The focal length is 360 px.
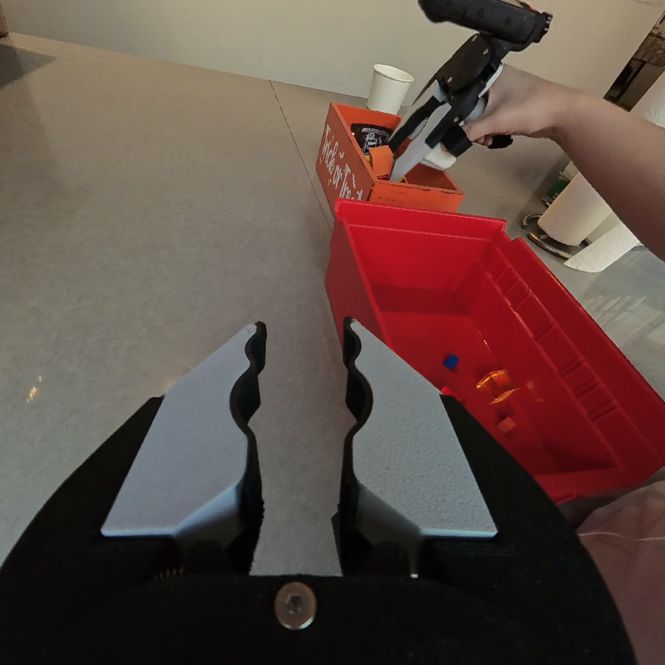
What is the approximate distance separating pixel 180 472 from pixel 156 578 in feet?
0.065

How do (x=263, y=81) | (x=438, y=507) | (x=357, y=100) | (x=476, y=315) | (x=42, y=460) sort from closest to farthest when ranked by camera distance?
(x=438, y=507) → (x=42, y=460) → (x=476, y=315) → (x=263, y=81) → (x=357, y=100)

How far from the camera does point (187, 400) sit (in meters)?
0.089

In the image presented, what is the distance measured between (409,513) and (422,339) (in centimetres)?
36.5

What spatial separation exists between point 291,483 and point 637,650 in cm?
22.7

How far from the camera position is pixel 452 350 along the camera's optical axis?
418 mm

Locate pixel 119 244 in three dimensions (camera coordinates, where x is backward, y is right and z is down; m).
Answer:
(-0.399, -0.244, -0.099)

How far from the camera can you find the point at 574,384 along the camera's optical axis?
1.132ft

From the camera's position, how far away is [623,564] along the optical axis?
0.821ft

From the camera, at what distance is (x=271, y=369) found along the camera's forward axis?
33.9cm

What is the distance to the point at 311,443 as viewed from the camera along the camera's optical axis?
0.980 feet

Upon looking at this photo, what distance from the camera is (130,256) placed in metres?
0.391

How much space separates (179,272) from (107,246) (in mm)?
87

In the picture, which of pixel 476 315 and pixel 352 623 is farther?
pixel 476 315

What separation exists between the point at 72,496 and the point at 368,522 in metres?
0.058

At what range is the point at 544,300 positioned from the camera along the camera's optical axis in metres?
0.384

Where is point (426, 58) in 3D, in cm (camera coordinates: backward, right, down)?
(-229.2, 55.0, -161.4)

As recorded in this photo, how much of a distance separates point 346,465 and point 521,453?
33.4 centimetres

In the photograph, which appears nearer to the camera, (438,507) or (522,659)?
(522,659)

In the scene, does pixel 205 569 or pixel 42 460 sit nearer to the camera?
pixel 205 569

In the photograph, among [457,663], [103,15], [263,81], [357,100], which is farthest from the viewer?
[103,15]

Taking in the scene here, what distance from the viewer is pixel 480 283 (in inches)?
18.23

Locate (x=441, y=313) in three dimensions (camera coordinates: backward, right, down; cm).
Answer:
(-45.9, 13.4, -2.1)
